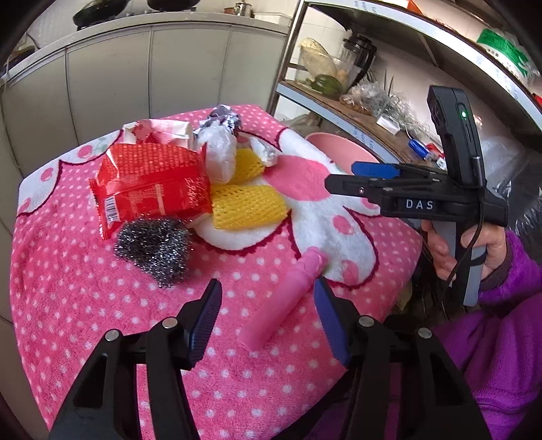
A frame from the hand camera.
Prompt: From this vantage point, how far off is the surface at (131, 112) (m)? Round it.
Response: The camera is 0.71 m from the surface at (131, 112).

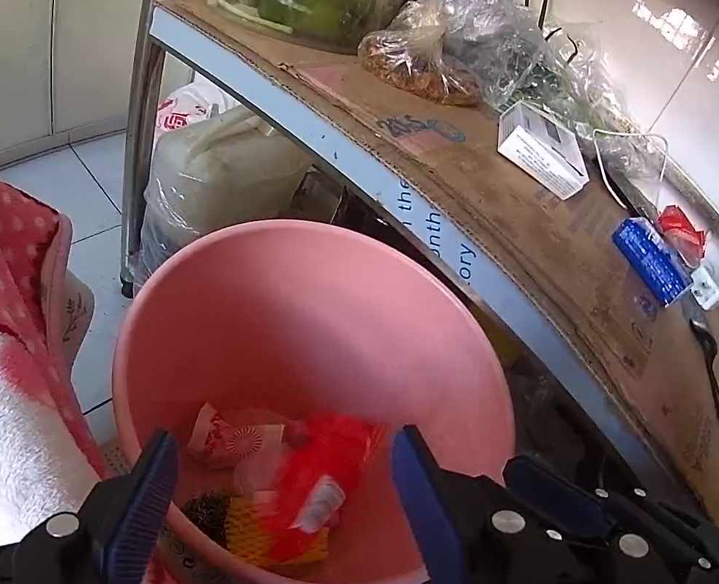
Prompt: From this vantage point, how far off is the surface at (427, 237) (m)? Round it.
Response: The camera is 0.30 m from the surface at (427, 237).

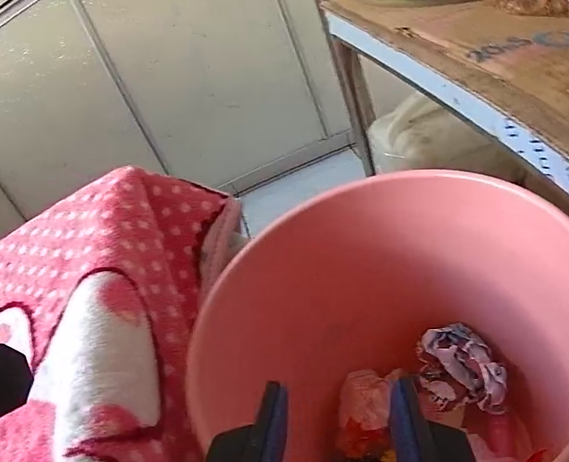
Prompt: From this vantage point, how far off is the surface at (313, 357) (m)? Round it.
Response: The camera is 0.33 m from the surface at (313, 357).

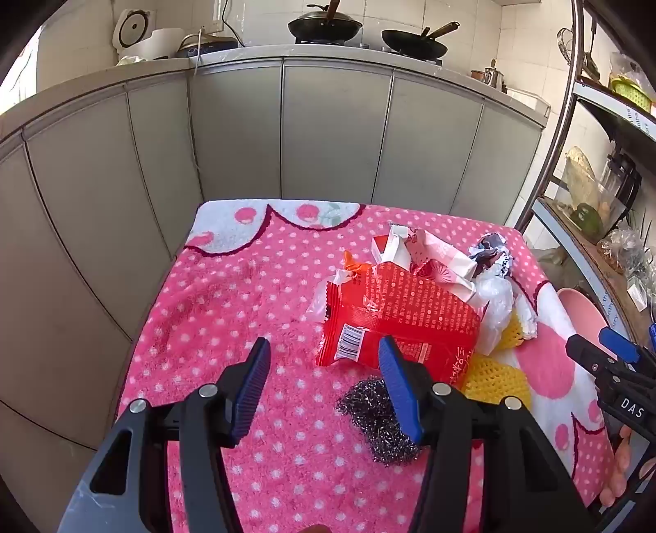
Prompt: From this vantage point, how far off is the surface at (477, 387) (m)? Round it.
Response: The camera is 0.16 m from the surface at (477, 387).

